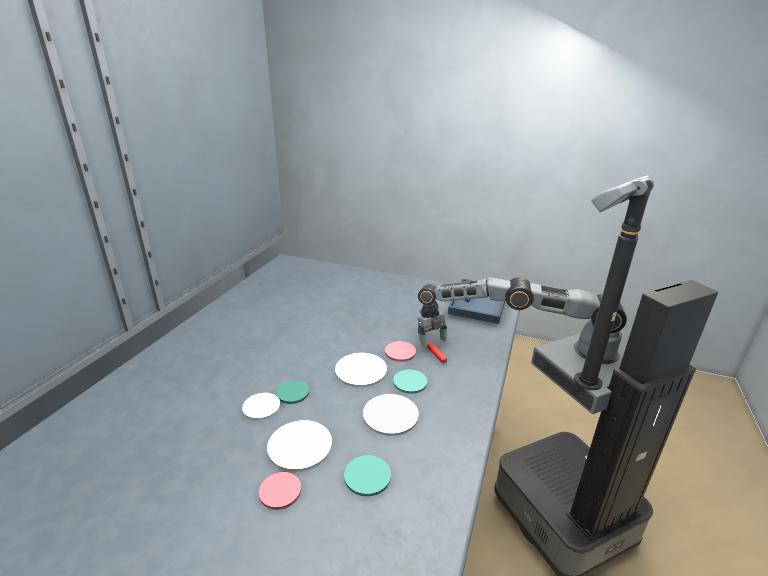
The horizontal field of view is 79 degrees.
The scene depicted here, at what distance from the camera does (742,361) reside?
299.2 centimetres

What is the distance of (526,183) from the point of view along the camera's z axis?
2976mm

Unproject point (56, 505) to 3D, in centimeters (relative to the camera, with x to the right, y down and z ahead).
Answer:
(-84.8, 56.3, 120.0)

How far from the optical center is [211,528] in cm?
115.0

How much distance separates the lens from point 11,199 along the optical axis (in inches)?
54.69

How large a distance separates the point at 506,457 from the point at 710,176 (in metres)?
1.96

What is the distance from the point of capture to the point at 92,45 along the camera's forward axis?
1.53m

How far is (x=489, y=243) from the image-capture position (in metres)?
3.24

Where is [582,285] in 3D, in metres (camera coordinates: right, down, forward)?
(1.344, -0.017, 3.139)

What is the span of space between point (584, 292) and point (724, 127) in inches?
64.57

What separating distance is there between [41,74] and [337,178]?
2143mm

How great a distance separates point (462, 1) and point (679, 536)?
294.3 centimetres

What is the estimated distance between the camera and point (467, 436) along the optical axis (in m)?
1.43

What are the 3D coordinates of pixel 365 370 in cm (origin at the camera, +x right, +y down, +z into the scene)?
(-6.8, 30.2, 169.5)

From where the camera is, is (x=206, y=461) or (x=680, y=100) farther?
(x=680, y=100)

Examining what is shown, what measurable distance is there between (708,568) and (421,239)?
2.38 metres

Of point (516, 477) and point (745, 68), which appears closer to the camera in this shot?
point (516, 477)

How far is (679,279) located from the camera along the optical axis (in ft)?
9.54

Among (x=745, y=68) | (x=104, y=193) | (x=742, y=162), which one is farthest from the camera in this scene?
(x=742, y=162)

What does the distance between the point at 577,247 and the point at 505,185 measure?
0.62m

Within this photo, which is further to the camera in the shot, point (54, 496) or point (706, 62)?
point (706, 62)

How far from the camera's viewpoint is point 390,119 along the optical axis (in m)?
3.10

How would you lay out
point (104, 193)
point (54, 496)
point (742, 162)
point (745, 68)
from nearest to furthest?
point (54, 496)
point (104, 193)
point (745, 68)
point (742, 162)
